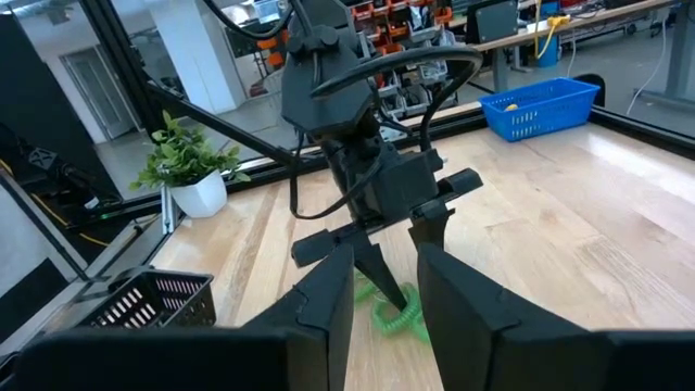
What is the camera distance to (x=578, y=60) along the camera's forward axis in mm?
3847

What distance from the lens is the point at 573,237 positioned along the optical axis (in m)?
0.339

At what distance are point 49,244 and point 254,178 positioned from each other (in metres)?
2.375

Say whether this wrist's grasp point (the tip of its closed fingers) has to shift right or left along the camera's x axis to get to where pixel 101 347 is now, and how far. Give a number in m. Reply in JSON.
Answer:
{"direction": "left", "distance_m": 0.035}

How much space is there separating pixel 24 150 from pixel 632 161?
0.993 metres

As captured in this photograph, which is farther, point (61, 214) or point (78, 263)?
point (78, 263)

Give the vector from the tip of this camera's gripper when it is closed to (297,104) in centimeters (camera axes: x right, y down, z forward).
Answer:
(-4.7, -8.4, 13.9)

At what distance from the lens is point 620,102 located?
8.607 feet

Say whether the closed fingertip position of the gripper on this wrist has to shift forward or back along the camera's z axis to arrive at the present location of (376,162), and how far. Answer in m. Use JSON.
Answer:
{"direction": "forward", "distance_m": 0.164}

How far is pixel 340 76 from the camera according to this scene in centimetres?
23.0

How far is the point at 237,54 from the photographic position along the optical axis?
4.597m

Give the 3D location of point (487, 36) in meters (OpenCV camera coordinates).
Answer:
(0.830, -0.968, 2.100)

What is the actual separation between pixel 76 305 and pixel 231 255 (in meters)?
2.249

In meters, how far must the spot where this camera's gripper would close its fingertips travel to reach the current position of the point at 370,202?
0.175

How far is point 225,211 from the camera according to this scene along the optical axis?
0.628 m

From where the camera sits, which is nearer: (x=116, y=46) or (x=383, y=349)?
(x=383, y=349)

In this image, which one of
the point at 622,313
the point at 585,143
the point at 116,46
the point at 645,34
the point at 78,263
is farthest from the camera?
the point at 645,34

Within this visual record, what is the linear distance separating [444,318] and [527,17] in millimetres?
2843

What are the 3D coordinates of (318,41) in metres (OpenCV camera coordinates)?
(-0.022, -0.111, 0.249)

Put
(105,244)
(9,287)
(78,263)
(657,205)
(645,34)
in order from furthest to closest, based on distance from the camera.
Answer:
(645,34) > (105,244) > (78,263) > (9,287) > (657,205)

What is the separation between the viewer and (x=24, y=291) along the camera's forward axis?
2.004 meters

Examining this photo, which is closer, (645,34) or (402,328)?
(402,328)

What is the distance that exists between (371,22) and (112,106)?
3.462 meters

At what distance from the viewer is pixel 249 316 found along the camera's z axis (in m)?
0.363

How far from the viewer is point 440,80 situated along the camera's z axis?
2.168m

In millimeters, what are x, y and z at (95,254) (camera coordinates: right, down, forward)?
(-1864, 421, 2553)

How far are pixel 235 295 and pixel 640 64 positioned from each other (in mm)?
4234
